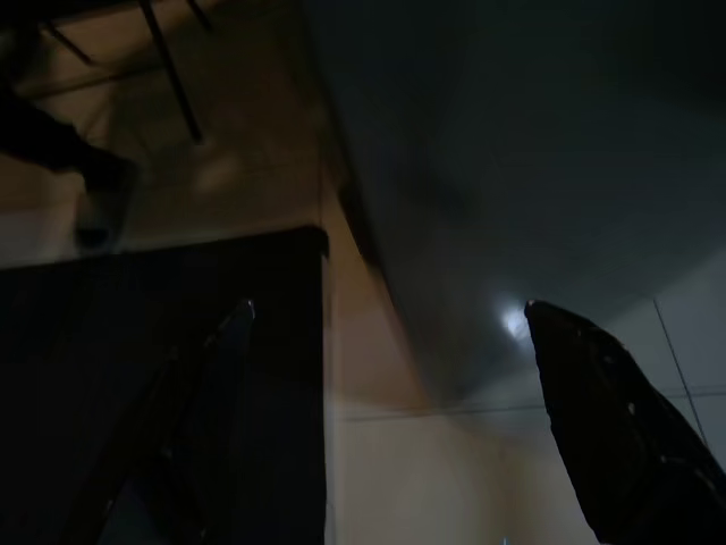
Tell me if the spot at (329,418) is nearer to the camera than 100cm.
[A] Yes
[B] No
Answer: A
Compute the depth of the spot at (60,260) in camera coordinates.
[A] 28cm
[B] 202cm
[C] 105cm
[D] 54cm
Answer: C
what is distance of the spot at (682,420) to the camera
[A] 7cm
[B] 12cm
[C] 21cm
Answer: A
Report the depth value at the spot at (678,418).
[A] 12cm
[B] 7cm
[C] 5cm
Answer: B
